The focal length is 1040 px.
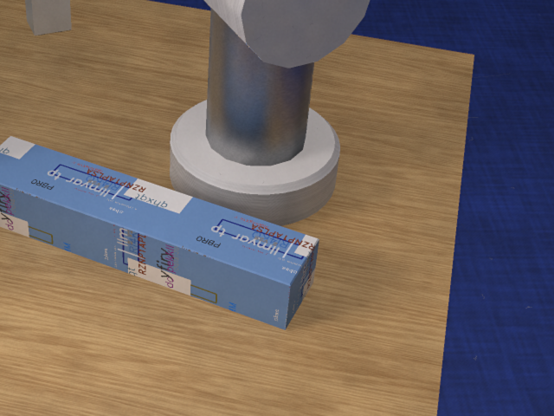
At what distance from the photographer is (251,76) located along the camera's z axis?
0.62m

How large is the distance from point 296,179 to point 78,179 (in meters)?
0.13

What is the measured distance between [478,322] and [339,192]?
13.8 cm

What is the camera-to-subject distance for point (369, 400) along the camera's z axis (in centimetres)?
56.3

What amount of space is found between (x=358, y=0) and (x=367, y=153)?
16.5 cm

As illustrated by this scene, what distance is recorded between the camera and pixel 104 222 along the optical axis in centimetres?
60.6

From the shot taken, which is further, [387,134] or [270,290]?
[387,134]

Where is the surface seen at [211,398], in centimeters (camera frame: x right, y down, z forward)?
(-3.5, 10.1, 55.6)

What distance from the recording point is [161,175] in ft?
2.30

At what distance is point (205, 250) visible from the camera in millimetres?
592

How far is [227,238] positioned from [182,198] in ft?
0.15

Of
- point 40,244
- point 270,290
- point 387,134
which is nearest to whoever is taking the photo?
point 270,290

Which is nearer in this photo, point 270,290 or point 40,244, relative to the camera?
point 270,290

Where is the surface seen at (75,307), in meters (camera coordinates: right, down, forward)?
(-0.116, 0.057, 0.600)

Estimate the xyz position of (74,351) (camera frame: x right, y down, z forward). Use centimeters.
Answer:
(-11.2, 7.9, 57.4)

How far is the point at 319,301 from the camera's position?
0.62 meters

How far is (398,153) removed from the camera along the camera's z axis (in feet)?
2.43

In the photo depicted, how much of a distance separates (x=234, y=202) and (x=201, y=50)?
21.9 cm

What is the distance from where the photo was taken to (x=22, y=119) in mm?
738

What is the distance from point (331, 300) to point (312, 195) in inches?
2.99

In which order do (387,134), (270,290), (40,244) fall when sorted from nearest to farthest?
(270,290) → (40,244) → (387,134)

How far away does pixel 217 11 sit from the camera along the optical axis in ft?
1.95
